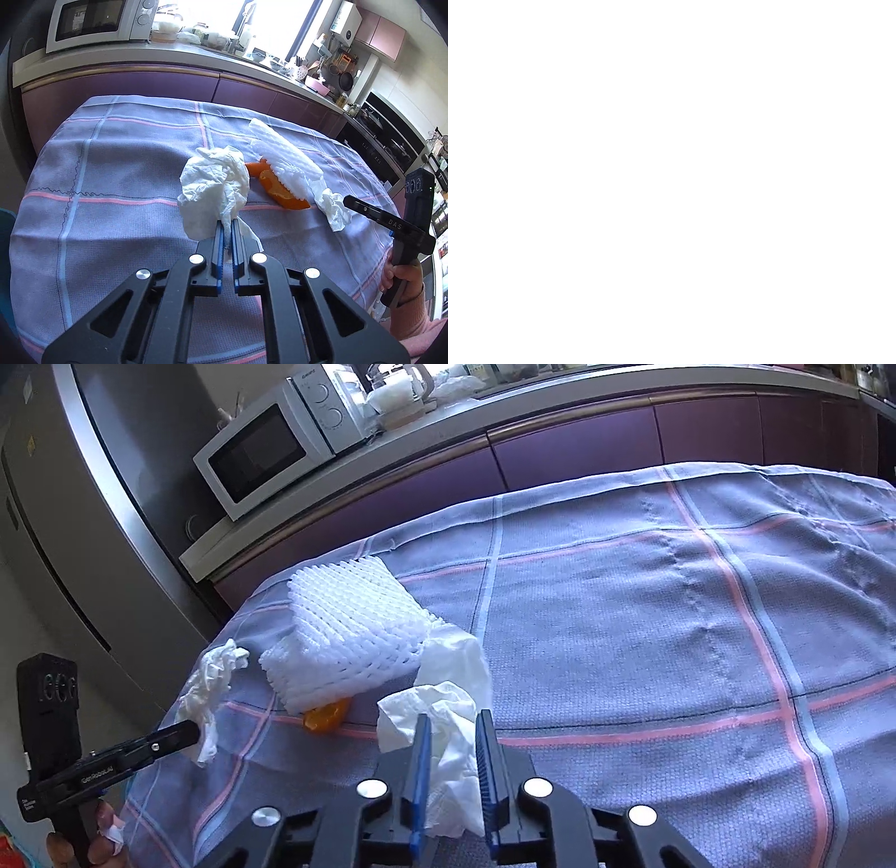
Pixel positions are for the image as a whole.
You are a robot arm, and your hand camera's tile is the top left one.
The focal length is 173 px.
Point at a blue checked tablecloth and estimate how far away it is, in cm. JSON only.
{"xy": [112, 168], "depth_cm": 15.6}
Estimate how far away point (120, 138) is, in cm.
18.6
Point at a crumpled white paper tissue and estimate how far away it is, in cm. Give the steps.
Pixel: (213, 182)
Endpoints: (179, 208), (246, 196)
Apparent span = √((246 − 179)² + (208 − 196)²) = 68 px
Physical span ≈ 5.1 cm
Distance from the camera = focal length × physical span ÷ apparent span = 173 × 5.1 ÷ 68 = 13.0 cm
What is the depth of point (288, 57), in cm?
130.2
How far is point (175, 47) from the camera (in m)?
0.471
